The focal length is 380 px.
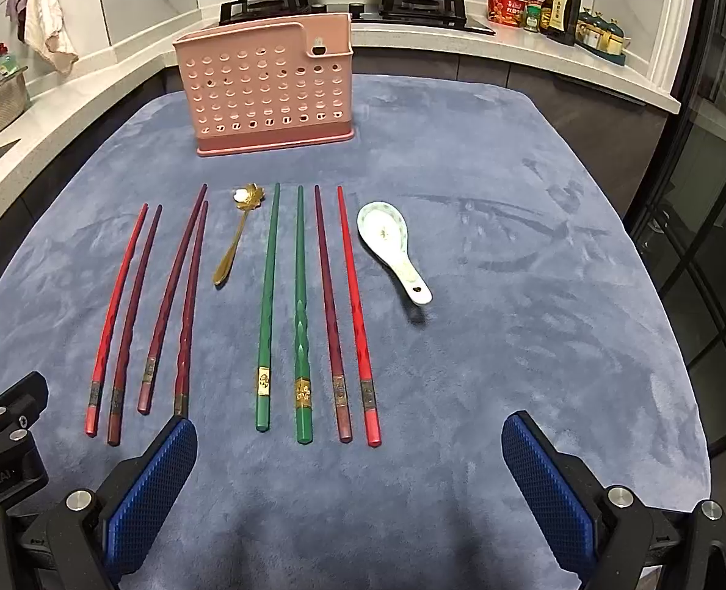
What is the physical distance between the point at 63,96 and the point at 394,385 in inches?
35.11

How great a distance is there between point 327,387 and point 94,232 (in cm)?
30.5

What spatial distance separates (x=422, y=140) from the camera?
1.370ft

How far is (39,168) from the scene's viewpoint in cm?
38.4

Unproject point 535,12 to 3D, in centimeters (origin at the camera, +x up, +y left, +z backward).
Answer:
(90.6, -55.3, -86.1)

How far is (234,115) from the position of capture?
0.368m

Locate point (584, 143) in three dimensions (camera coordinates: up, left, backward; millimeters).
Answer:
(408, -591, -826)

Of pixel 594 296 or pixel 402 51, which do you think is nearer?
pixel 594 296

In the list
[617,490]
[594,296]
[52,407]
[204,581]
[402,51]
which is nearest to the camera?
[617,490]

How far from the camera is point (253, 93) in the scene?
34.8 centimetres

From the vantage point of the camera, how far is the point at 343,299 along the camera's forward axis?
26.7 centimetres

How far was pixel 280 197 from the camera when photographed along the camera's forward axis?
34.2 cm

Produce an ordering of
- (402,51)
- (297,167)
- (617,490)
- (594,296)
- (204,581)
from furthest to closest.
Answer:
(402,51), (297,167), (594,296), (204,581), (617,490)

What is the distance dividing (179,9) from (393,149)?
111.6 cm

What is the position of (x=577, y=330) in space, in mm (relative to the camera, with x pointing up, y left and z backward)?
(-24, -160, -250)

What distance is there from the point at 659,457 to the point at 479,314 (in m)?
0.173

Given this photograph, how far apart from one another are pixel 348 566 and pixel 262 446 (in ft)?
0.275

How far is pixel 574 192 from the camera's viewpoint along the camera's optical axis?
1.207 ft

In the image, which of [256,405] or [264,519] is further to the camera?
[256,405]

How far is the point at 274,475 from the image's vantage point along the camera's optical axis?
7.39 inches

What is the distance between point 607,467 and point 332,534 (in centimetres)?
17.1

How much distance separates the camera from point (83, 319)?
252 mm

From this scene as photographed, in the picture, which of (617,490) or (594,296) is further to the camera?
(594,296)
